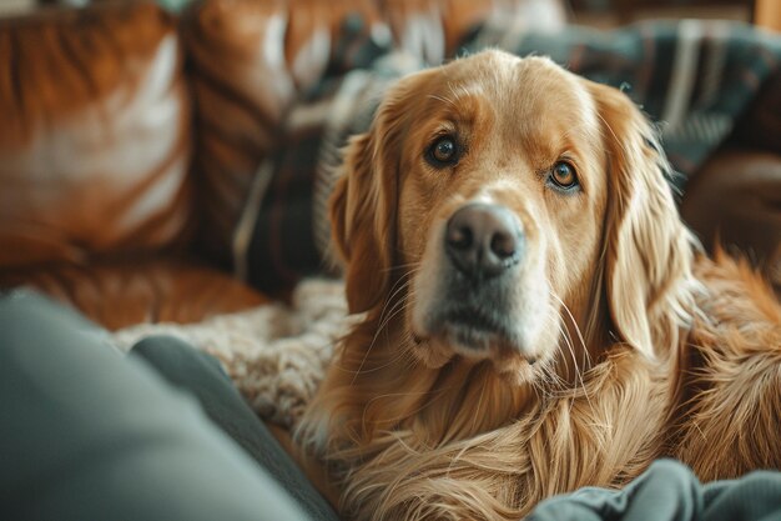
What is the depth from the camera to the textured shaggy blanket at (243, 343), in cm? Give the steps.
Opposite edges: (114, 333), (346, 332)
Actual span across the line of sight ~ 17.5 cm
Span in the image = sqrt((346 - 114)**2 + (333 - 332)**2) = 232 px
Focal length ~ 1040 px
Depth = focal length * actual span / span in the image = 1040 * 17.5 / 232 = 78.4 cm
